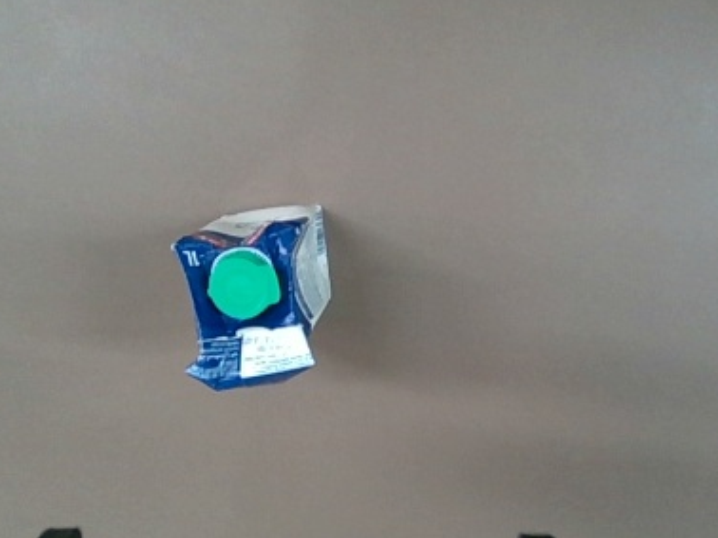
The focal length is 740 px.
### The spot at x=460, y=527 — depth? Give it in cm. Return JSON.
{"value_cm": 57.5}

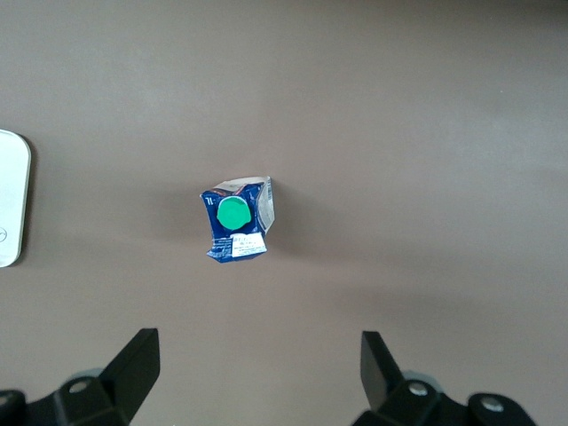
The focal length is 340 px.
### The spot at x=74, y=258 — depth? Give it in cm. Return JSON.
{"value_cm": 56.3}

